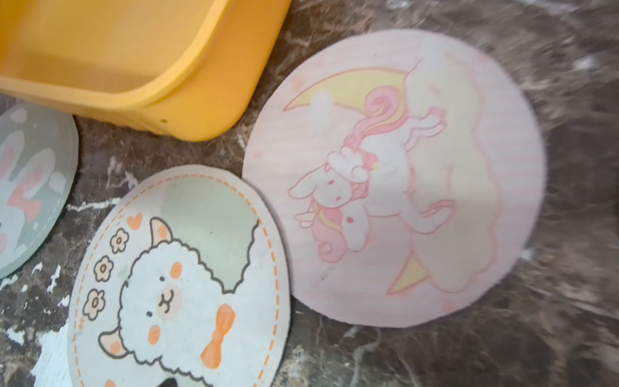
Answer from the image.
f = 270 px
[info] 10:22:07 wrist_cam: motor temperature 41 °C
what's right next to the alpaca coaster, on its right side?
the pink unicorn coaster

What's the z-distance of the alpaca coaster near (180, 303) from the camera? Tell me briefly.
From where the picture was taken, the alpaca coaster near (180, 303) is about 182 millimetres away.

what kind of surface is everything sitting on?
it's a dark brown marbled surface with pale veins and white patches.

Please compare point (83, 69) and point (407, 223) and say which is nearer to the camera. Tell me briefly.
Looking at point (83, 69) and point (407, 223), the camera sits closer to point (407, 223).

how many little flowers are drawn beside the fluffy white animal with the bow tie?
there are three little flowers drawn beside it.

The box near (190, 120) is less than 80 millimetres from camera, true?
No.

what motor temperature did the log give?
the log gave a motor temperature of 41 °c.

